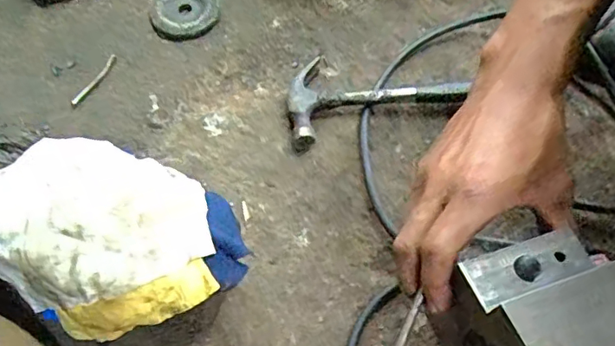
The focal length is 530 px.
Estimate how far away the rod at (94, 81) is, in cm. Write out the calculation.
Edge pixels: (117, 56), (72, 107)
True size ≈ 7.5 cm
Apparent size = √((117 - 72)² + (107 - 56)²) = 68 px
Depth = focal length × true size / apparent size = 530 × 7.5 / 68 = 58.5 cm
